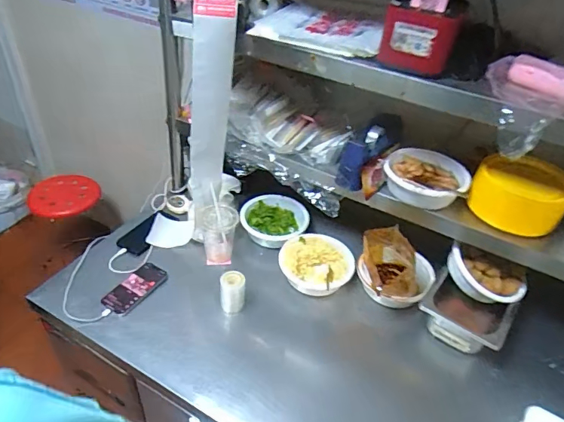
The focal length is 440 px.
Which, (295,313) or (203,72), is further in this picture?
(295,313)

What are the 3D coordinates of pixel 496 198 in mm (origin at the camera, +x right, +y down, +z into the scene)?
(414, -24, 858)

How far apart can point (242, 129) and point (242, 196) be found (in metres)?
0.274

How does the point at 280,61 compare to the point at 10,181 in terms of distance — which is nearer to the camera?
the point at 280,61

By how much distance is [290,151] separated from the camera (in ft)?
3.289

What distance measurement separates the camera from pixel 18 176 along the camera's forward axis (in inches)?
89.16

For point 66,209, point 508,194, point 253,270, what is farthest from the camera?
point 66,209

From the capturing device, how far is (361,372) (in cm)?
97.2

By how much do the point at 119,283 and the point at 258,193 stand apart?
1.386 feet

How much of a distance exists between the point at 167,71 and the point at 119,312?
0.551 meters

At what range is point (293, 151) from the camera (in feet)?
3.295

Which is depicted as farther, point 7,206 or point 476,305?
point 7,206

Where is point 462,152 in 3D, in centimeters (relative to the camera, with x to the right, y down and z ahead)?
(46.2, -14.9, 113.8)

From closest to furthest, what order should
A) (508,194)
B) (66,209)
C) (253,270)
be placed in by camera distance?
(508,194) < (253,270) < (66,209)

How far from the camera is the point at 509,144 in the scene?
701 millimetres

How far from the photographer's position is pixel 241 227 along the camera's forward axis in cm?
113.5

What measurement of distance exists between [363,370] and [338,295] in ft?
0.565

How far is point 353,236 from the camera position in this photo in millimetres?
1231

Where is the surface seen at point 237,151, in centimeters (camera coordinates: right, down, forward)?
(-10.5, -14.1, 103.9)

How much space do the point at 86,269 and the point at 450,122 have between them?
36.64 inches

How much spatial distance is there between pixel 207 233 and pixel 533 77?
2.385ft

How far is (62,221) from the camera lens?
2.167 m

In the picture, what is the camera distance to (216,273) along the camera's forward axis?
1.033 meters
